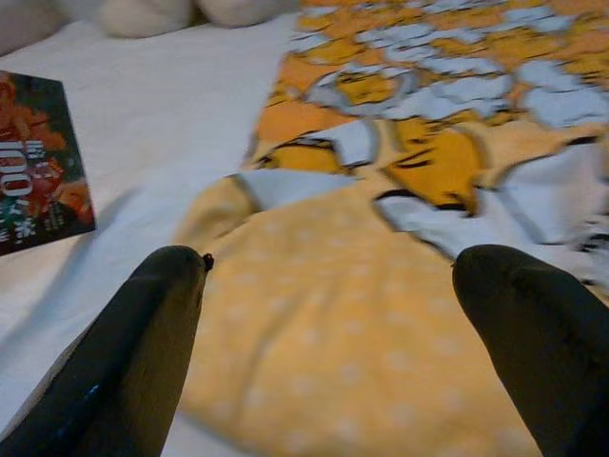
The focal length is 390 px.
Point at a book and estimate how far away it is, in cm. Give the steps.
Position in the image: (38, 167)
Edges: (48, 79), (48, 243)
Span in pixels = 243 - 79 = 164 px
Physical span ≈ 14.5 cm
Distance = focal length × physical span / span in pixels = 390 × 14.5 / 164 = 34.5 cm
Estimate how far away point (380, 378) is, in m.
0.191
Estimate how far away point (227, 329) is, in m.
0.223
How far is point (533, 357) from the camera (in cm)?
7.4
